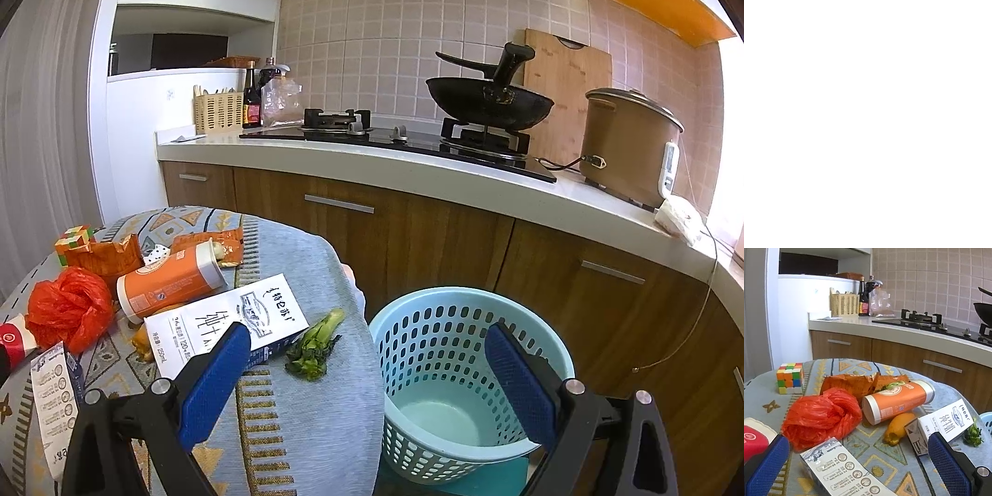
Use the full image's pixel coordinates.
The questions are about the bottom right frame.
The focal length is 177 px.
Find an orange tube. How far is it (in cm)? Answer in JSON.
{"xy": [895, 402], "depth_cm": 29.0}
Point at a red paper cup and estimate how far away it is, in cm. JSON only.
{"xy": [747, 441], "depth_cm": 20.6}
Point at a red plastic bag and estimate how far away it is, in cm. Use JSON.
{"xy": [821, 418], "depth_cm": 23.3}
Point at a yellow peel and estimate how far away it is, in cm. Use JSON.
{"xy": [898, 428], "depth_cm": 26.7}
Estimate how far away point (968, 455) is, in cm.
24.5
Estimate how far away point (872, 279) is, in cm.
105.7
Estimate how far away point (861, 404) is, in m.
0.316
